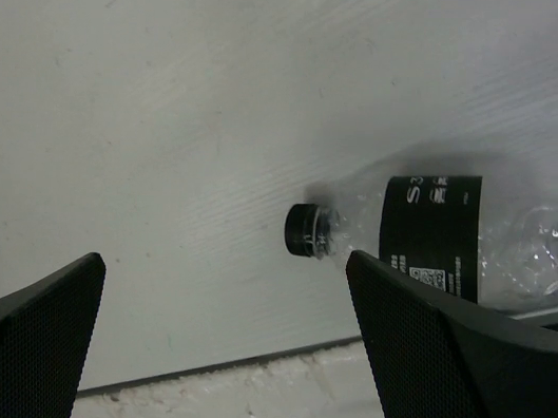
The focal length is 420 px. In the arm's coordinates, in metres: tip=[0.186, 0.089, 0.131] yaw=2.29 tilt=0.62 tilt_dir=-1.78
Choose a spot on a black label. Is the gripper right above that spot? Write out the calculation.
Black label: at (433, 228)
Spot straight below the gripper: (306, 161)
Offset right in the image ~ 0.071 m
Offset up in the image ~ -0.008 m
Image right, in the arm's axes = (cos(yaw), sin(yaw)) = (cos(2.29), sin(2.29)) = (-0.659, 0.752)
Image up, in the arm's axes = (-sin(yaw), cos(yaw)) = (-0.752, -0.659)
Move = offset right * image right + offset up * image up = 0.071 * (-0.659, 0.752) + (-0.008) * (-0.752, -0.659) = (-0.041, 0.059) m
Goal = tip + move = (0.186, 0.089) + (-0.041, 0.059) = (0.145, 0.148) m
Distance to move = sqrt((-0.041)**2 + 0.059**2) = 0.072 m
Lined up (within 0.02 m)? 0.072 >= 0.02, so no
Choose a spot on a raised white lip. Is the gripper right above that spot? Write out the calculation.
Raised white lip: at (232, 407)
Spot straight below the gripper: (306, 161)
Offset right in the image ~ -0.046 m
Offset up in the image ~ -0.220 m
Image right, in the arm's axes = (cos(yaw), sin(yaw)) = (cos(2.29), sin(2.29)) = (-0.659, 0.752)
Image up, in the arm's axes = (-sin(yaw), cos(yaw)) = (-0.752, -0.659)
Move = offset right * image right + offset up * image up = -0.046 * (-0.659, 0.752) + (-0.220) * (-0.752, -0.659) = (0.196, 0.110) m
Goal = tip + move = (0.186, 0.089) + (0.196, 0.110) = (0.382, 0.199) m
Distance to move = sqrt(0.196**2 + 0.110**2) = 0.225 m
Lined up (within 0.02 m)? 0.225 >= 0.02, so no
